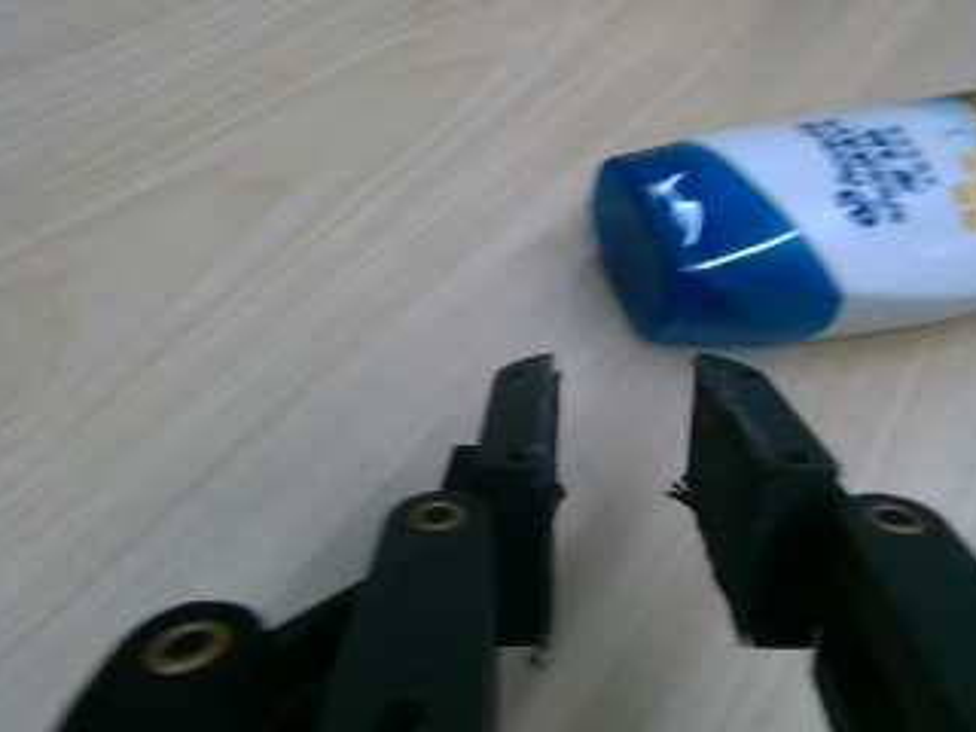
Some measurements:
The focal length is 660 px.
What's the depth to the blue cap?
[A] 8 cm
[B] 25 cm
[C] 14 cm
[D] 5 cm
C

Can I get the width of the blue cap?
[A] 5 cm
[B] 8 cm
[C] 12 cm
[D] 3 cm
A

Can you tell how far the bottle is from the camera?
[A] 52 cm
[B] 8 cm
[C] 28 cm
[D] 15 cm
D

